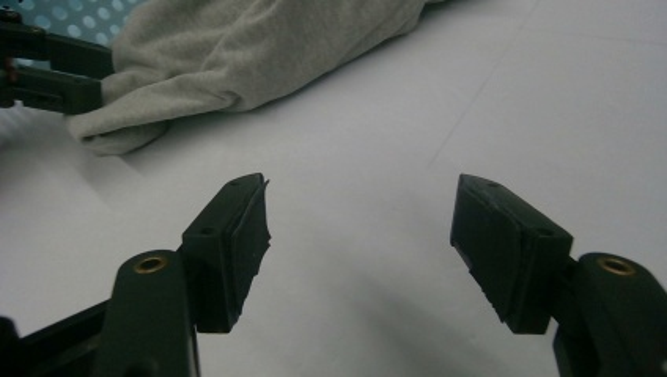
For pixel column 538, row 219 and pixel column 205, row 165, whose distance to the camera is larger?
pixel column 205, row 165

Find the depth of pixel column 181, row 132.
23.0 centimeters

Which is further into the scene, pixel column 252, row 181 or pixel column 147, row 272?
pixel column 252, row 181

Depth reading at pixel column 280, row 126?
21.3 centimeters

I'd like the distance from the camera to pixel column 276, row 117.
22.0 centimeters

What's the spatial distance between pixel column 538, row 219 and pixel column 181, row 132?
21.9 centimeters

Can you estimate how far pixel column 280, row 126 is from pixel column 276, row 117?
1.1 centimeters

